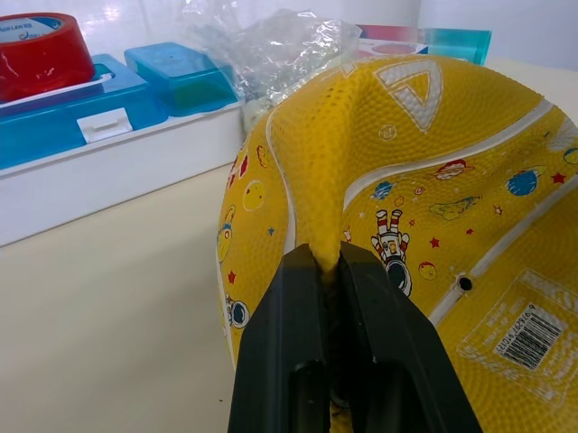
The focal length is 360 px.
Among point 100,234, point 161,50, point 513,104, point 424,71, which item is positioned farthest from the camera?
point 161,50

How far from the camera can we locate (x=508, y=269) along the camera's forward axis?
15.6cm

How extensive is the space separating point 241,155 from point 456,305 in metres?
0.107

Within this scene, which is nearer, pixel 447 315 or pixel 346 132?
pixel 346 132

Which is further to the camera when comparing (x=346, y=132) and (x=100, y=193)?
(x=100, y=193)

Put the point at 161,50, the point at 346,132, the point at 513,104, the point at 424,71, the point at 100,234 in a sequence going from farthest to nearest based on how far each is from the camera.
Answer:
1. the point at 161,50
2. the point at 100,234
3. the point at 513,104
4. the point at 424,71
5. the point at 346,132

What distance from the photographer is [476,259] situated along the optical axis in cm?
15.6

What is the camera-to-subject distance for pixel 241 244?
12.2cm

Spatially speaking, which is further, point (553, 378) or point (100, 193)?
point (100, 193)

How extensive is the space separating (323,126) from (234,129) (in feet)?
0.950

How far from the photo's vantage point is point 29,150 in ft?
0.889

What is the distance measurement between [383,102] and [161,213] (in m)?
0.257

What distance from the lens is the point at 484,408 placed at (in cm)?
11.4

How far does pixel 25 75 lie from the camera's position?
0.301 metres

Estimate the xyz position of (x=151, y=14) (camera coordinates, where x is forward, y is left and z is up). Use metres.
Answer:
(0.543, 0.211, 0.311)

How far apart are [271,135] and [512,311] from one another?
12.1cm

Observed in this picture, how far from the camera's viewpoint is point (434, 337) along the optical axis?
0.204 ft

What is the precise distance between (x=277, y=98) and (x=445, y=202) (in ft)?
0.714

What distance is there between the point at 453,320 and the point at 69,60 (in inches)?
14.48

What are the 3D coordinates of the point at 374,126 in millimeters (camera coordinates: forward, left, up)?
(106, -25, 27)

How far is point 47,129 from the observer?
0.274 metres

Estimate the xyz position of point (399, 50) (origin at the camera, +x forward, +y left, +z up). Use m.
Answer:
(0.506, -0.158, 0.239)

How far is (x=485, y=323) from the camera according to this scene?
0.142 meters
